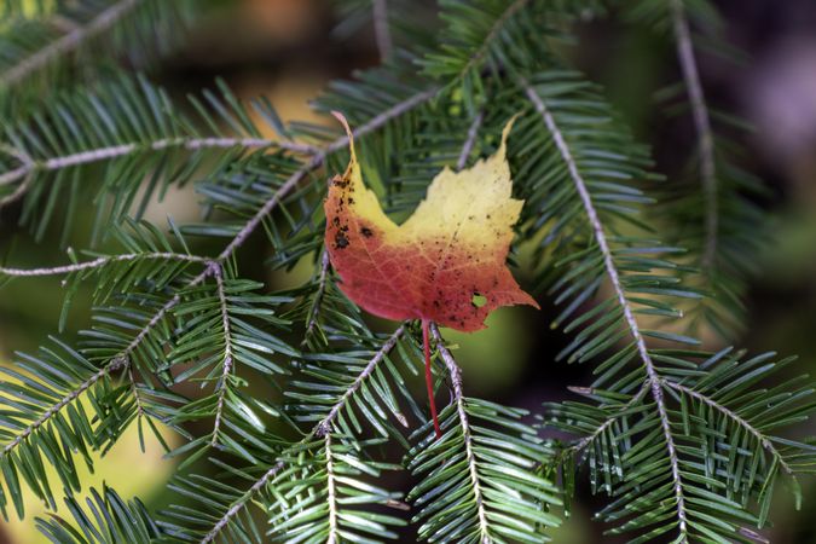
Query: camera to the evergreen branch at [623, 297] distance pls
Use a full sentence.
Result: Looking through the camera, the evergreen branch at [623, 297] is about 10.8 in away.
Query: What would the evergreen branch at [623, 297] measure tip to tip? Use a full sentence.
Result: The physical length of the evergreen branch at [623, 297] comes to roughly 5.6 in.
Query: Teleop here, how wide is the red leaf portion at [428, 246] so I can set the jaws? Use a full sentence.
Result: The red leaf portion at [428, 246] is roughly 1.9 in across.
Query: What's the range from the camera to the red leaf portion at [428, 246]? Use a full sentence.
Result: In camera coordinates, the red leaf portion at [428, 246] has a depth of 10.1 in.
